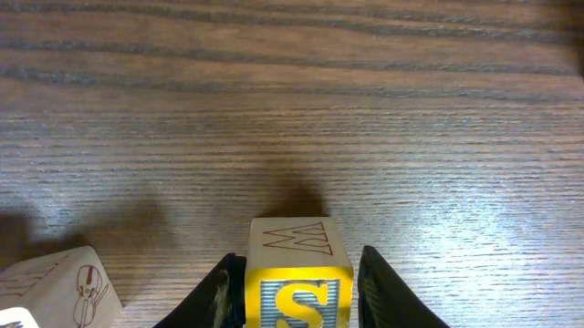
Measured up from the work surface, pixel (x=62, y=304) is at 2.2 cm.
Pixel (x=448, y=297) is 0.0 cm above the work surface.
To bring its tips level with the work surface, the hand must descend 1.8 cm.
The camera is 10.1 cm above the work surface.
